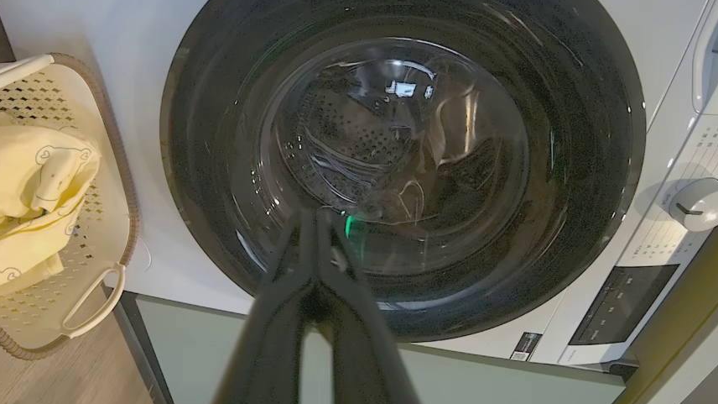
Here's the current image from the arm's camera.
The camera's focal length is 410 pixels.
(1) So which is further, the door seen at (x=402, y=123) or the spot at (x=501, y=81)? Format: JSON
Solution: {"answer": "door seen at (x=402, y=123)"}
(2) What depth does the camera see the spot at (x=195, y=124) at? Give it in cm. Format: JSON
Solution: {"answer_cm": 41.8}
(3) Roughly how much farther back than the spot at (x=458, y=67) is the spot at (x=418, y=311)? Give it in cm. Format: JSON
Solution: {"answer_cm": 14.9}
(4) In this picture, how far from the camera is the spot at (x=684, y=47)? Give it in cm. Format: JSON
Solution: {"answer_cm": 35.7}
